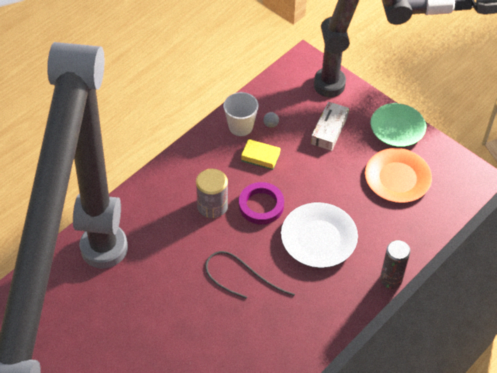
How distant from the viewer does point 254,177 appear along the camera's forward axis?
8.017 ft

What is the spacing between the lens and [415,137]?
250.4 cm

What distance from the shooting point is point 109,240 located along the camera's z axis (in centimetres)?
224.2

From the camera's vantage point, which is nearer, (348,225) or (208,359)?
(208,359)

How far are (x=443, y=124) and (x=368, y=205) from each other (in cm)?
120.4

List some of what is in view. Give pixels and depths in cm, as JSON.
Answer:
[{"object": "plate", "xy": [398, 175], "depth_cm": 244.6}, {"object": "cup", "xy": [241, 113], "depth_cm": 253.9}]

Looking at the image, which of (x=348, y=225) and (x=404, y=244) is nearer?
(x=404, y=244)

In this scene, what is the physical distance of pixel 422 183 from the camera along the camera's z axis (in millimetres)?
2424

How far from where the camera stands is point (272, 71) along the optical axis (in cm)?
265.0

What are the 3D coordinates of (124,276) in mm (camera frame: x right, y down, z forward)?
(-288, 209, 2276)

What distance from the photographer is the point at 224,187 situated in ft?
7.53

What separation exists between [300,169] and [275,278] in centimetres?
32.5

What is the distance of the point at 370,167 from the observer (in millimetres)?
2448

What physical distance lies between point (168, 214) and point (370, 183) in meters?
0.51

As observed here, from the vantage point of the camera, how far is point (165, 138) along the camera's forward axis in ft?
11.32

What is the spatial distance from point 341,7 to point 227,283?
2.355 feet

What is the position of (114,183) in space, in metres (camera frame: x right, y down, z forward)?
(-0.458, -0.012, 3.339)

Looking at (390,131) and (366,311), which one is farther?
(390,131)
